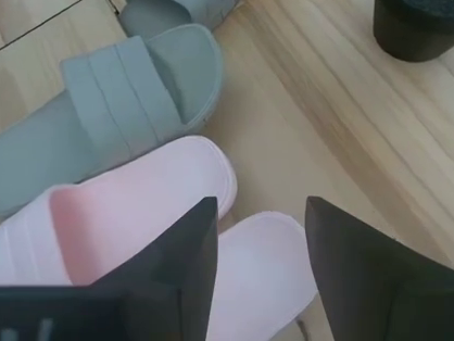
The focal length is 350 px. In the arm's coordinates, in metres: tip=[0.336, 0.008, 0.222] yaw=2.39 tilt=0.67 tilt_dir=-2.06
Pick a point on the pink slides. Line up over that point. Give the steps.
Pink slides: pixel (126, 222)
Going straight down, the gripper lands at: (291, 233)
Error right in the image ≈ -0.131 m
Error up in the image ≈ 0.010 m
Image right, in the arm's axes = (cos(yaw), sin(yaw)) = (cos(2.39), sin(2.39)) = (-0.731, 0.683)
Image up, in the arm's axes = (-sin(yaw), cos(yaw)) = (-0.683, -0.731)
Move = error right * image right + error up * image up = -0.131 * (-0.731, 0.683) + 0.010 * (-0.683, -0.731) = (0.089, -0.097) m
Target = tip + move = (0.336, 0.008) + (0.089, -0.097) = (0.425, -0.089) m
Length of the move = sqrt(0.089^2 + (-0.097)^2) = 0.132 m
Lined up already (within 0.02 m)? 0.132 >= 0.02, so no
